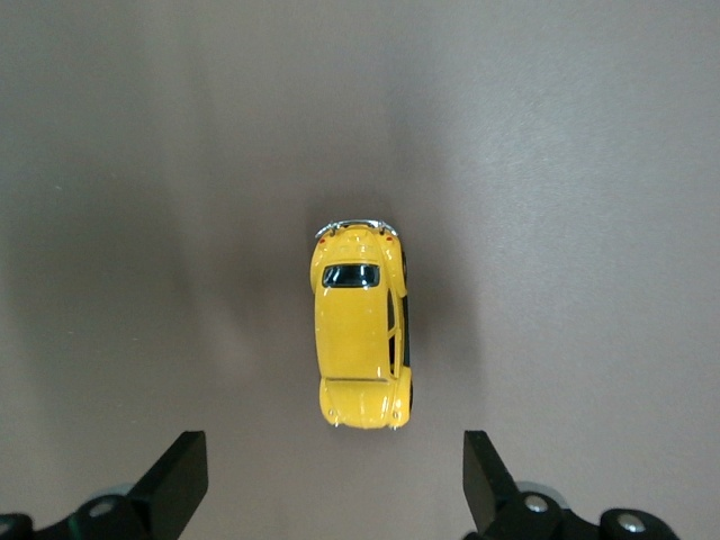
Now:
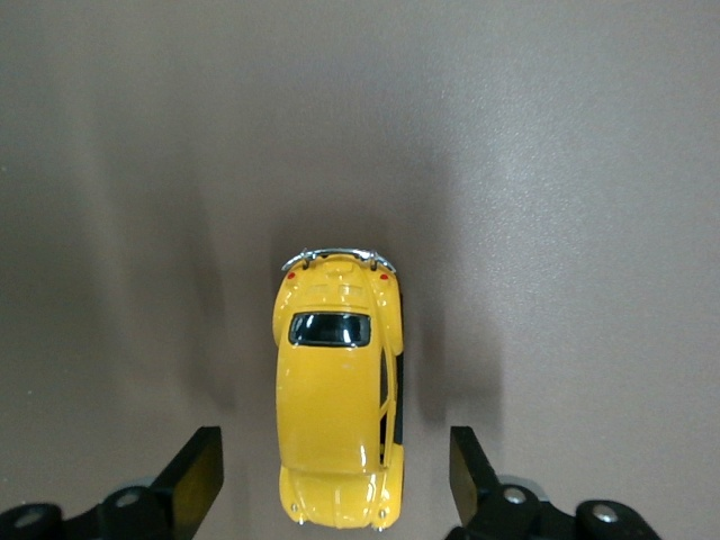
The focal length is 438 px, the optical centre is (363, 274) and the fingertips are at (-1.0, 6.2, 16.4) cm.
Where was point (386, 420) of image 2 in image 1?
[394, 341]
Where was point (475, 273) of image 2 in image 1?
[458, 234]
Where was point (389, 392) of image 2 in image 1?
[396, 321]
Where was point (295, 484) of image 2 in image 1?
[331, 394]
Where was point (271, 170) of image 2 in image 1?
[304, 165]
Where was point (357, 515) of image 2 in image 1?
[377, 418]
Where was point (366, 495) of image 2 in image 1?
[382, 402]
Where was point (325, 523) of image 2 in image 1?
[354, 425]
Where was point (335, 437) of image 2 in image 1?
[357, 355]
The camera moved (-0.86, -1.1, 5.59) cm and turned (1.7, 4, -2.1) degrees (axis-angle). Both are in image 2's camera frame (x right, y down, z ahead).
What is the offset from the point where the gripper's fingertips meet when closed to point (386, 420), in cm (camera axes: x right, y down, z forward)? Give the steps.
Same point in image 1: (394, 341)
Lens distortion: small
With the camera's turn undone = (394, 341) rotated by (-1.7, -4, 2.1) degrees = (361, 355)
Disparity in y = 355 - 420 = -65 px
Pixels from centre = 355 - 274 = 81 px
Depth = (focal length × move down - pixels from centre × move ahead) / disparity = (438 × (-1.1) - 81 × 5.59) / (-65) = (-481.8 - 452.79) / (-65) = -934.59 / (-65) = 14.4 cm
Right of the camera = (x - centre x) × depth / focal length = (386 - 363) × 14.4 / 438 = 0.8 cm
Down from the camera = (y - centre y) × depth / focal length = (420 - 274) × 14.4 / 438 = 4.8 cm
Offset = (right, down, depth) - fingertips = (0.8, 4.8, 14.4) - (-1.0, 6.2, 16.4) = (1.8, -1.4, -2.0) cm
Between the fingers? maybe
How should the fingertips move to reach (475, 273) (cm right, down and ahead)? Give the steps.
Same point in image 1: (458, 234)
Lens distortion: small
With the camera's turn undone = (458, 234) rotated by (-1.7, -4, 2.1) degrees = (427, 250)
Disparity in x = 427 - 475 = -48 px
Pixels from centre = 427 - 363 = 64 px
Depth = (focal length × move right - pixels from centre × move ahead) / disparity = (438 × (-0.86) - 64 × 5.59) / (-48) = (-376.68 - 357.76) / (-48) = -734.44 / (-48) = 15.3 cm
Right of the camera = (x - centre x) × depth / focal length = (475 - 363) × 15.3 / 438 = 3.9 cm
Down from the camera = (y - centre y) × depth / focal length = (273 - 274) × 15.3 / 438 = 0.0 cm
Offset = (right, down, depth) - fingertips = (3.9, 0.0, 15.3) - (-1.0, 6.2, 16.4) = (4.9, -6.2, -1.1) cm
Between the fingers? no
